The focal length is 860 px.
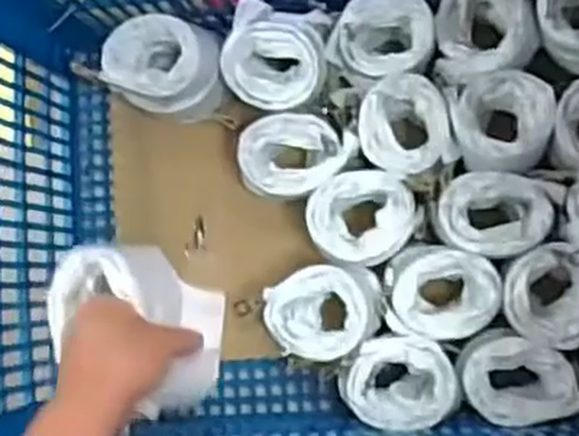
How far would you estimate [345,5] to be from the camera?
0.876m

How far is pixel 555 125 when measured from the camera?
0.828 metres

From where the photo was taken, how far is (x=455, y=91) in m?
0.850

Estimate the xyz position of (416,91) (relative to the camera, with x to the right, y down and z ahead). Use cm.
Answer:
(12.5, -12.4, 84.6)

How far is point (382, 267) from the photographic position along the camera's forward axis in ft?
2.925

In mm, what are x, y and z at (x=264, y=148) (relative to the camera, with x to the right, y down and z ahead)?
(-26, -71, 881)

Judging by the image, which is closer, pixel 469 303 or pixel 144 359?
pixel 144 359

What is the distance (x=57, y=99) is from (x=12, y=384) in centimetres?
33.5

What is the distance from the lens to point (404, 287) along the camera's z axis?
84.0cm

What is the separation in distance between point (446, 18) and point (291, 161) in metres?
0.232

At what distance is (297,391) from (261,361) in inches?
2.05

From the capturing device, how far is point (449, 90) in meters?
0.850

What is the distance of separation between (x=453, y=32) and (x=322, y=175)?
0.193 meters

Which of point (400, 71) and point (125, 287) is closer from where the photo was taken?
point (125, 287)

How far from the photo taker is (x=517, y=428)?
2.650ft

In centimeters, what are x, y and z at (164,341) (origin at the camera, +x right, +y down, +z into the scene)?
(-8.3, 8.2, 58.0)

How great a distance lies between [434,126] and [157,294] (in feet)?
1.245

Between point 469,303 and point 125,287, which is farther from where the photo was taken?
point 469,303

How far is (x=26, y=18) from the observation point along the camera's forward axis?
84.2 centimetres

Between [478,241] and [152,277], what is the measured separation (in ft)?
1.207

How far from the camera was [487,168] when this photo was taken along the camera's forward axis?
845 mm

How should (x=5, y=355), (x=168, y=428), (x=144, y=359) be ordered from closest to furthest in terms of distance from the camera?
1. (x=144, y=359)
2. (x=5, y=355)
3. (x=168, y=428)

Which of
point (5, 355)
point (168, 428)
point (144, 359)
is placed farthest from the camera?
point (168, 428)
